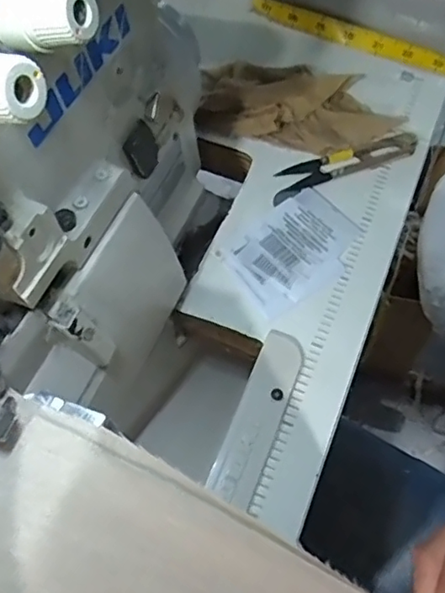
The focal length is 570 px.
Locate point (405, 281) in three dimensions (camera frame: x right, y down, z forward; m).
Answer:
(0.289, -0.024, 0.897)

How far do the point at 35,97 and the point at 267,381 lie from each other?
0.212 m

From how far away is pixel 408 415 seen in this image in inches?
43.05

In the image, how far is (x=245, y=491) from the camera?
11.70 inches

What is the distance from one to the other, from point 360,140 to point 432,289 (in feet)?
1.445

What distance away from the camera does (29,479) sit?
211 mm

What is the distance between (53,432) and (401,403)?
3.227ft

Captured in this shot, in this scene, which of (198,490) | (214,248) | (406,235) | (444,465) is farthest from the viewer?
(444,465)

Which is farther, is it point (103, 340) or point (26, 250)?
point (103, 340)

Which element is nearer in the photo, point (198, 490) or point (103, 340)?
point (198, 490)

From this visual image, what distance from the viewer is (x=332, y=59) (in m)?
0.470

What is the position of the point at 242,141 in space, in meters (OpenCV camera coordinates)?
(0.015, -0.113, 0.410)

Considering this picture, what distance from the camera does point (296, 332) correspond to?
13.34 inches

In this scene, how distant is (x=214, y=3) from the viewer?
18.95 inches

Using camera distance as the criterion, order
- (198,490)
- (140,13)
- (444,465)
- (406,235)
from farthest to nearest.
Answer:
1. (444,465)
2. (406,235)
3. (140,13)
4. (198,490)

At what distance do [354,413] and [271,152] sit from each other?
788 mm

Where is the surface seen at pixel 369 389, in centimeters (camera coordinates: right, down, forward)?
(28.5, 17.8, 111.2)

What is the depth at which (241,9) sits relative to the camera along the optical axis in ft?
1.603

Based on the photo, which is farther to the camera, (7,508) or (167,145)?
(167,145)

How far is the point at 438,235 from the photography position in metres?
0.930

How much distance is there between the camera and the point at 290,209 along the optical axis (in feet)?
1.238

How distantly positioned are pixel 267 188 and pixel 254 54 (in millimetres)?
172

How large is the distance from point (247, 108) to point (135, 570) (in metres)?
0.309
